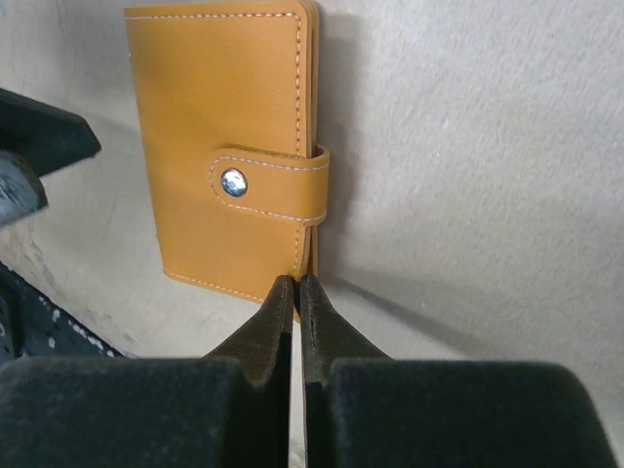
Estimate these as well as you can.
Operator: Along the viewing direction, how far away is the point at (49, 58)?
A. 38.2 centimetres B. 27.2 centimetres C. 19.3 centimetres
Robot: C.
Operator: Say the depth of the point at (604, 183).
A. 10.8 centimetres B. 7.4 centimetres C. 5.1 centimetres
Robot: A.
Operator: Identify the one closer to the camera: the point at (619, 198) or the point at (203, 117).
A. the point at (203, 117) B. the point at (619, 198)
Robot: B.
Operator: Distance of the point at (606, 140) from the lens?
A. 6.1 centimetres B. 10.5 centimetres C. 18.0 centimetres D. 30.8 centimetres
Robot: B.
